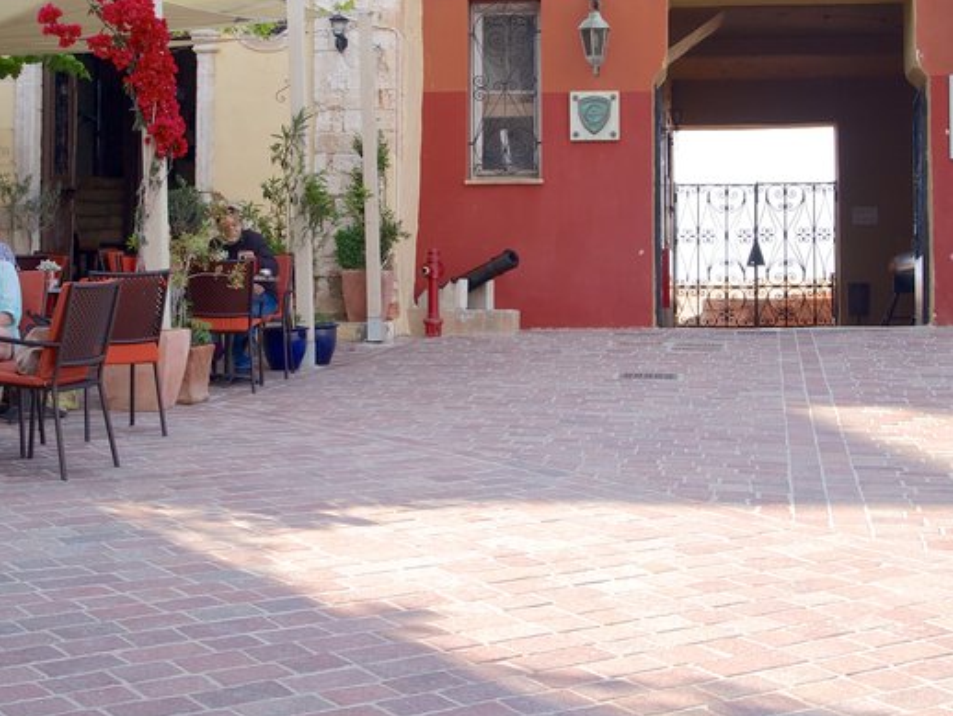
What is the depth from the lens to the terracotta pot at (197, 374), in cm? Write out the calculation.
Edge pixels: (206, 343), (191, 405)
True span parallel to the image plane ≈ 36.1 cm
Span in the image = sqrt((206 - 191)^2 + (405 - 343)^2) = 64 px
Focal length ≈ 1630 px
Distance = focal length * true span / span in the image = 1630 * 36.1 / 64 = 919.4 cm
